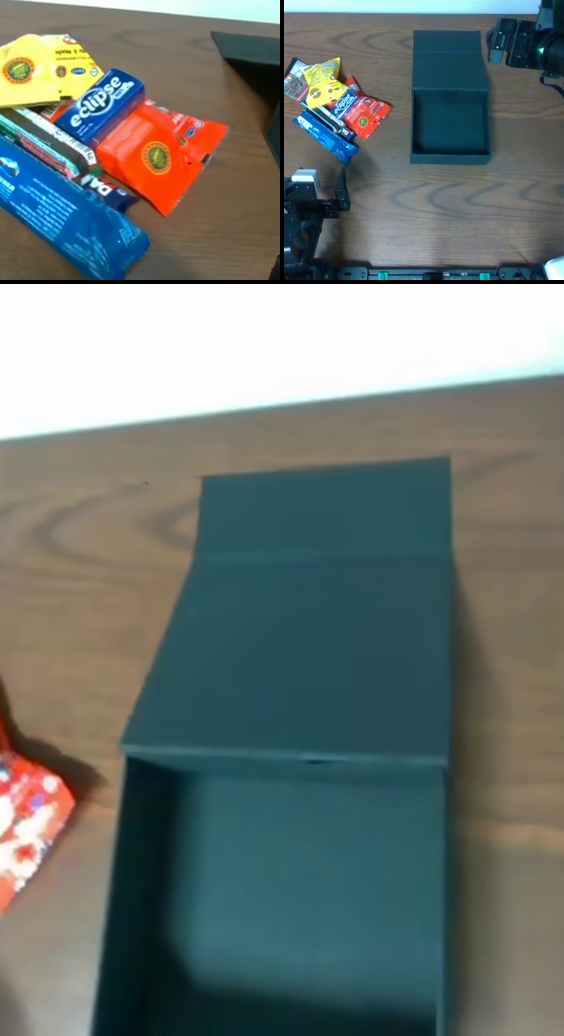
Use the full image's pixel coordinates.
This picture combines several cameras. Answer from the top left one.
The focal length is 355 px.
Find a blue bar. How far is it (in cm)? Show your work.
Position in the image: (41, 206)
Endpoints: (24, 224), (64, 176)
Apparent span = √((64 - 24)² + (224 - 176)²) = 62 px
Actual span ≈ 4.2 cm
Depth = focal length × actual span / apparent span = 355 × 4.2 / 62 = 24.0 cm
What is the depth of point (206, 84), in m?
0.438
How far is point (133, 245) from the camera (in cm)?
23.7
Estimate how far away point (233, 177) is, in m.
0.324
